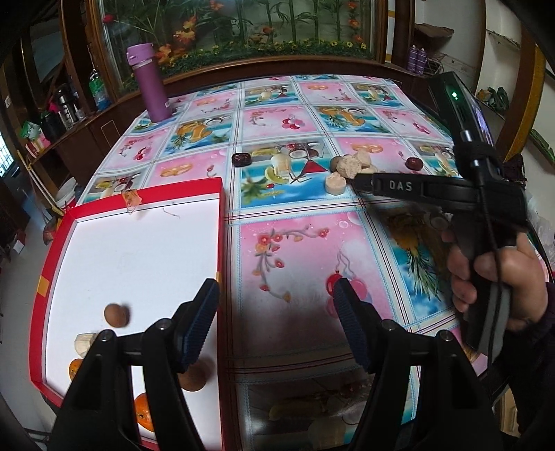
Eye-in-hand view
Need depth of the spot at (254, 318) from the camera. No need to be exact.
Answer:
16 cm
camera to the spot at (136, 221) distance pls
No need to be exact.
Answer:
22 cm
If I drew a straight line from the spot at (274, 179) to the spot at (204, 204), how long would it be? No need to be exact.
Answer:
9 cm
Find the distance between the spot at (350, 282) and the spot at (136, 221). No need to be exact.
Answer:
25 cm
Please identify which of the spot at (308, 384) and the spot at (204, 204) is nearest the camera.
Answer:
the spot at (308, 384)
